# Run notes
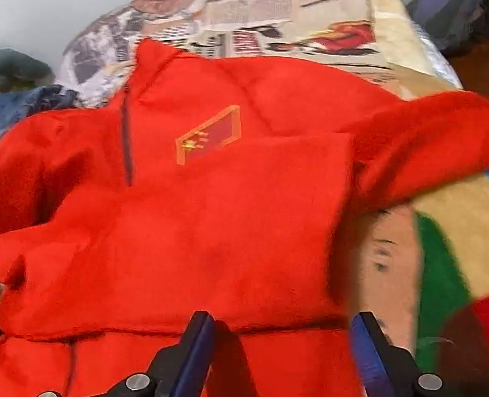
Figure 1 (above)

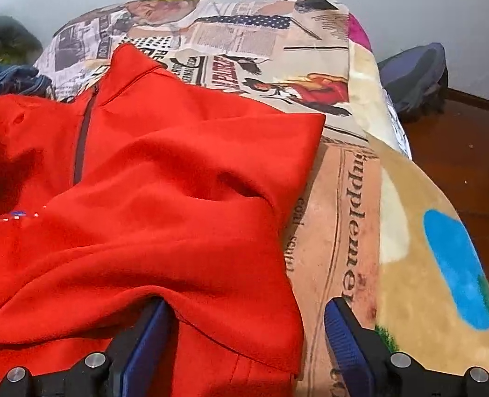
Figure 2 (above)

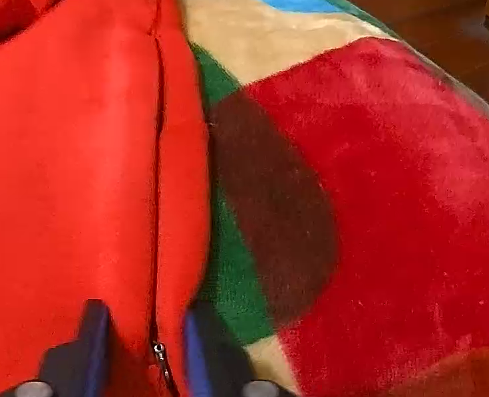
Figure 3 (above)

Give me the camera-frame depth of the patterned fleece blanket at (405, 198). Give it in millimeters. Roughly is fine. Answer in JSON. {"result_mm": 139}
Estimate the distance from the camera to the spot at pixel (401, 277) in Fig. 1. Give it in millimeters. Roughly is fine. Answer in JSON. {"result_mm": 133}
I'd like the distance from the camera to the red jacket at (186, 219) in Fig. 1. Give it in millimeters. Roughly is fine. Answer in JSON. {"result_mm": 184}
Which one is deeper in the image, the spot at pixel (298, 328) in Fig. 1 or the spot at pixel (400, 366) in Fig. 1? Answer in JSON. {"result": "spot at pixel (298, 328) in Fig. 1"}
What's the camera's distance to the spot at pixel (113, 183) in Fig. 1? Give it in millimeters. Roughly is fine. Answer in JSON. {"result_mm": 320}
